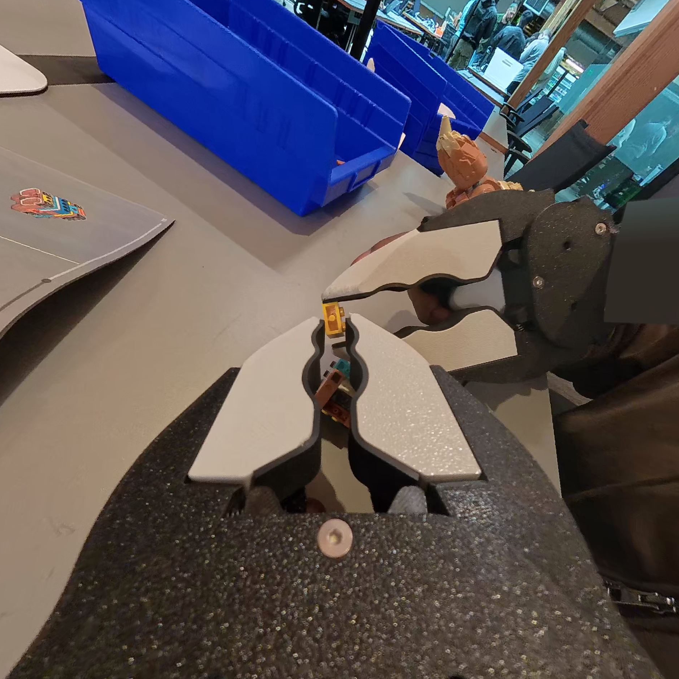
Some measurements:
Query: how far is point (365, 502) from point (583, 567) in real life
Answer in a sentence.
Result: I get 13.8 cm.
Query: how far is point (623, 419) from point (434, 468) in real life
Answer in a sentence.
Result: I get 30.1 cm.
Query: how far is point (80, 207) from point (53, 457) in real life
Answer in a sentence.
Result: I get 16.5 cm.
